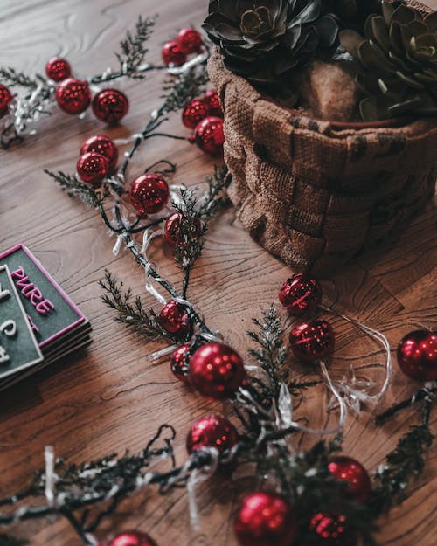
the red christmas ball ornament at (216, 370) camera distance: 18 inches
